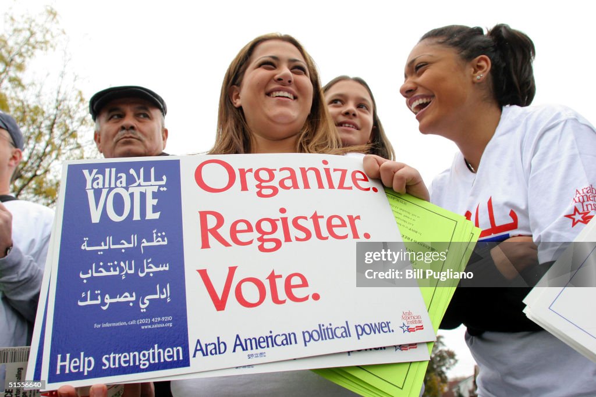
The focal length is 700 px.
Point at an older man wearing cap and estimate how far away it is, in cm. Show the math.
Pixel: (128, 122)
Endpoints: (89, 101), (166, 141)
Size in the image = √((166 - 89)² + (141 - 101)²) = 87 px
Real size ≈ 21.7 cm
Depth = focal length × real size / size in the image = 700 × 21.7 / 87 = 174.6 cm
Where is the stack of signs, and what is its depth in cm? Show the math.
Pixel: (215, 267)
Endpoints: (45, 282), (405, 261)
Size in the image = √((405 - 45)² + (282 - 261)²) = 361 px
Real size ≈ 53.0 cm
Depth = focal length × real size / size in the image = 700 × 53.0 / 361 = 102.8 cm
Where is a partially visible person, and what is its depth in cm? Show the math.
Pixel: (357, 115)
Endpoints: (333, 78), (390, 159)
Size in the image = √((390 - 333)² + (159 - 78)²) = 99 px
Real size ≈ 28.0 cm
Depth = focal length × real size / size in the image = 700 × 28.0 / 99 = 198.0 cm
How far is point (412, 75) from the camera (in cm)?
165.8
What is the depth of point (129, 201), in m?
1.075
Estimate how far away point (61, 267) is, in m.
1.018
